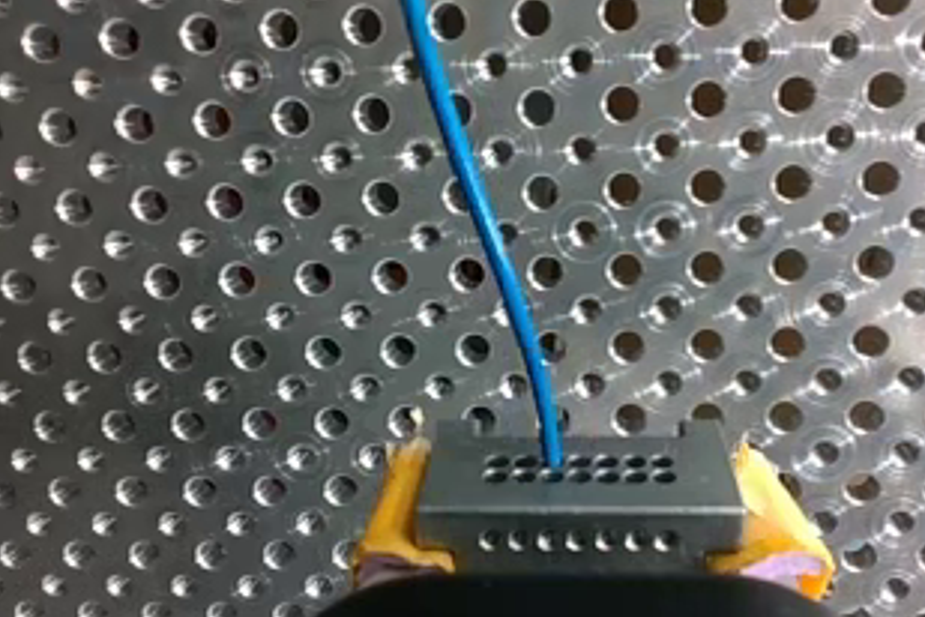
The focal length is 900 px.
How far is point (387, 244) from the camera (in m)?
0.228
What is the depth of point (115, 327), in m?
0.240
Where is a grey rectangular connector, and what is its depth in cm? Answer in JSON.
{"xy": [627, 510], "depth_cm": 11.2}
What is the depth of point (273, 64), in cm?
21.7
